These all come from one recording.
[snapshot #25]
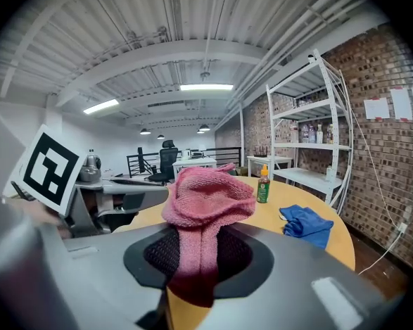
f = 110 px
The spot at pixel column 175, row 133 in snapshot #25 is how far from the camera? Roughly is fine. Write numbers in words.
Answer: Five hundred eighteen centimetres.
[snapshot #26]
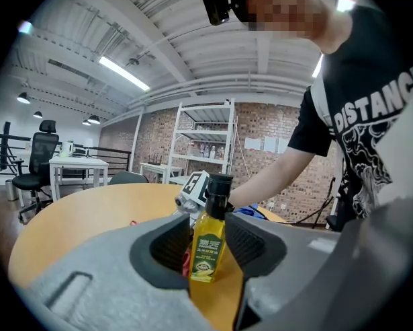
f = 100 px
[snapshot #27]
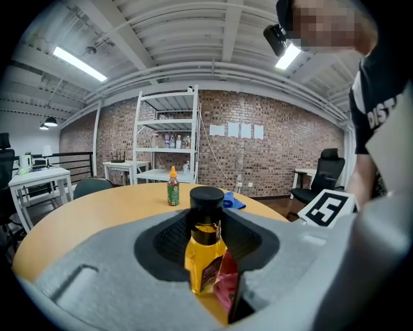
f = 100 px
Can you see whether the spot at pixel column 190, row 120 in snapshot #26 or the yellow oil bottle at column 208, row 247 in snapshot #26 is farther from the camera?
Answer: The spot at pixel column 190, row 120 in snapshot #26.
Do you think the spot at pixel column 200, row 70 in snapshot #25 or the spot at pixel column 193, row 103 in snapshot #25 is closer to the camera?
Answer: The spot at pixel column 200, row 70 in snapshot #25.
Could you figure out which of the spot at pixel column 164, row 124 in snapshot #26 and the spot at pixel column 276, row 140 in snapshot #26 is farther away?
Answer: The spot at pixel column 164, row 124 in snapshot #26.
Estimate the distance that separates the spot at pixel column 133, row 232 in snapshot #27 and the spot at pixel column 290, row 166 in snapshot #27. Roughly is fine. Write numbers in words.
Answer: Two hundred seventy-nine centimetres.
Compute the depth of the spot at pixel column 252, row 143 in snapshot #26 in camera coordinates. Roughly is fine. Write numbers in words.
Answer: One hundred eighty-three centimetres.
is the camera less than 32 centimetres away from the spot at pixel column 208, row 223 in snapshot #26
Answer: Yes.
